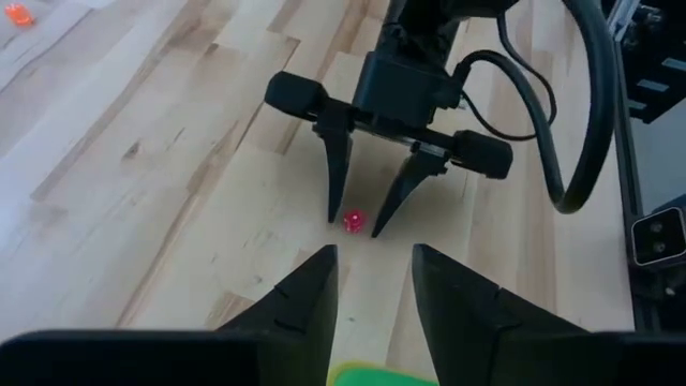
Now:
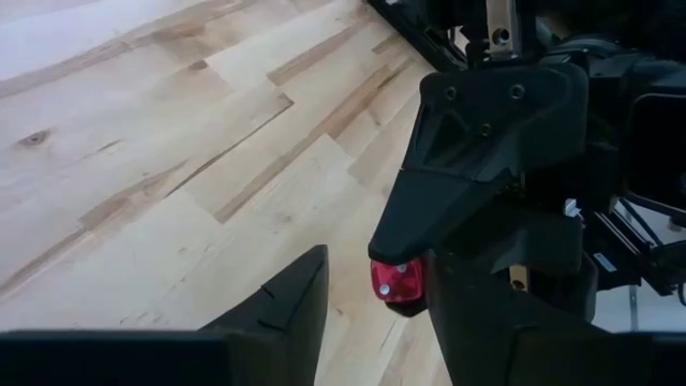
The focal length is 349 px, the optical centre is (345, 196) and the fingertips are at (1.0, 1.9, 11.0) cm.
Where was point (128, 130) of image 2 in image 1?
[185, 119]
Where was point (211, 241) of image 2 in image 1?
[280, 173]
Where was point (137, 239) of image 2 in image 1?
[229, 189]
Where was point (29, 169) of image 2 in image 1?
[137, 172]
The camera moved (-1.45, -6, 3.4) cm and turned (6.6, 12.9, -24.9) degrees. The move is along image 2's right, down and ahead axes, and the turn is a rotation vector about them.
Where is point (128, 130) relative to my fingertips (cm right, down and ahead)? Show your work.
In image 1: (185, 119)
Lens distortion: small
Without the rotation = (185, 119) rotated by (-6.6, -12.9, 24.9) degrees = (133, 69)
Parallax in y = 69 - 130 = -61 px
Pixels from centre = 69 - 196 = -127 px
Depth = (focal length * move down - pixels from centre * move ahead) / parallax = (349 * (-6) - (-127) * 3.4) / (-61) = (-2094 - (-431.8)) / (-61) = -1662.2 / (-61) = 27.2 cm
Right of the camera ~ -17.2 cm
Down from the camera ~ -5.2 cm
Offset = (right, down, depth) - fingertips = (-17.2, -5.2, 27.2) - (1.0, 1.9, 11.0) = (-18.2, -7.1, 16.2) cm
Would closing now pinch that exact spot? no
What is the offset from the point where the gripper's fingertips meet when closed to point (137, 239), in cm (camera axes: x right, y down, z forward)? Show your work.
In image 1: (229, 189)
Lens distortion: small
Without the rotation = (229, 189) rotated by (-6.6, -12.9, 24.9) degrees = (143, 158)
Parallax in y = 158 - 239 = -81 px
Pixels from centre = 158 - 196 = -38 px
Depth = (focal length * move down - pixels from centre * move ahead) / parallax = (349 * (-6) - (-38) * 3.4) / (-81) = (-2094 - (-129.2)) / (-81) = -1964.8 / (-81) = 24.3 cm
Right of the camera ~ -14.7 cm
Down from the camera ~ 3.1 cm
Offset = (right, down, depth) - fingertips = (-14.7, 3.1, 24.3) - (1.0, 1.9, 11.0) = (-15.7, 1.2, 13.3) cm
Would closing now pinch that exact spot? no
